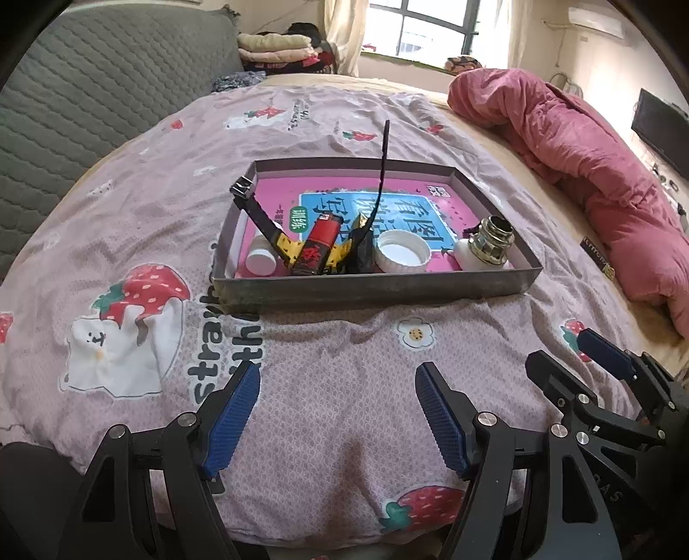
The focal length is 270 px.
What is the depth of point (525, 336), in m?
0.216
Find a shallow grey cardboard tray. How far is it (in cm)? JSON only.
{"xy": [374, 288], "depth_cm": 20.1}
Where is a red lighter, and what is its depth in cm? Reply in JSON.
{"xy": [318, 243], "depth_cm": 21.0}
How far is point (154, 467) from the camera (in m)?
0.057
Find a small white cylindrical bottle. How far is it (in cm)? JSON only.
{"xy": [260, 260], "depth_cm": 20.9}
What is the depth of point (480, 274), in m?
0.204
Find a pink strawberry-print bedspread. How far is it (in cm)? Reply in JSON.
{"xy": [323, 374], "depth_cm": 18.2}
